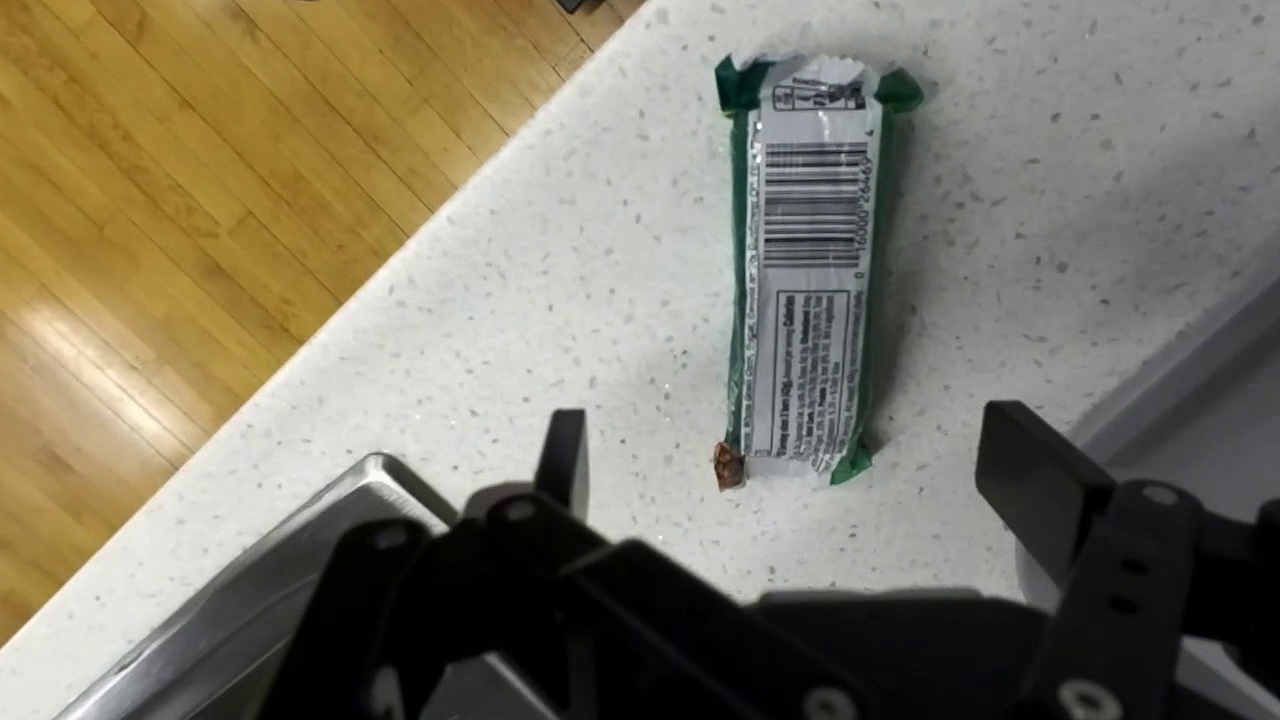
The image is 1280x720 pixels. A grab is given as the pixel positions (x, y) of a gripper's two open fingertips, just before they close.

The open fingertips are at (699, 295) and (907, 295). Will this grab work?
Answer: Yes

